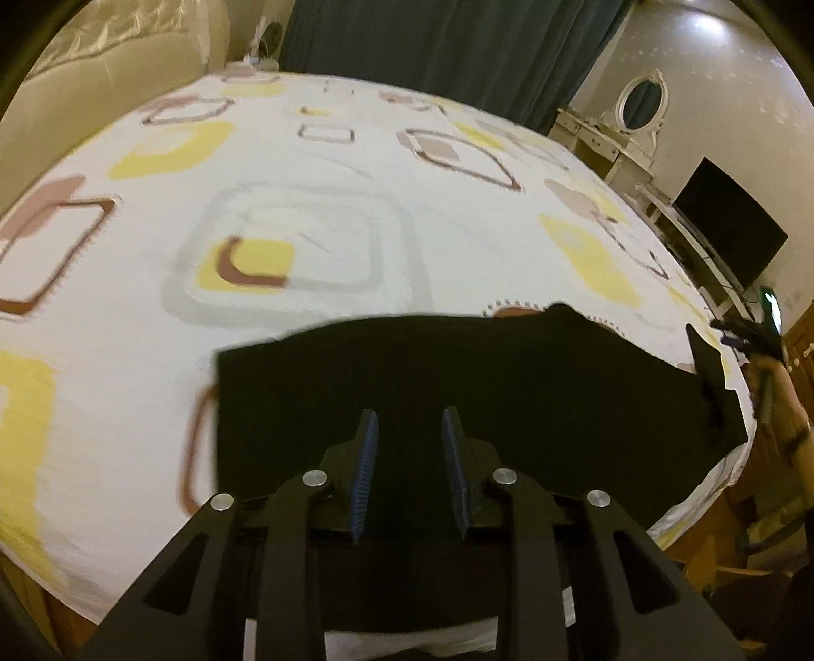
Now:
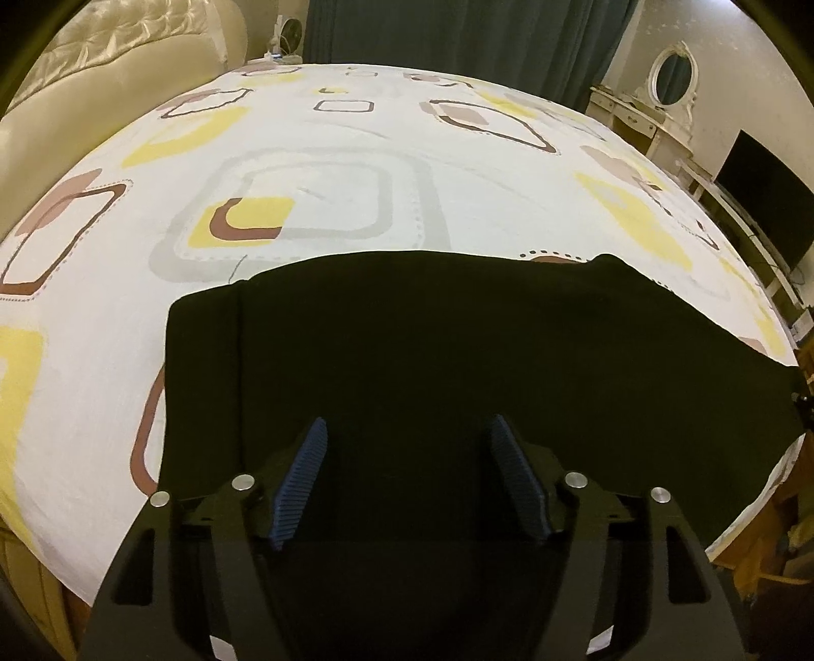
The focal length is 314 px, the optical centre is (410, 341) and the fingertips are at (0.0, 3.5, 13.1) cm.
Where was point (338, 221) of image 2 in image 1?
[336, 273]
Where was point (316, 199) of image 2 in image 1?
[314, 246]
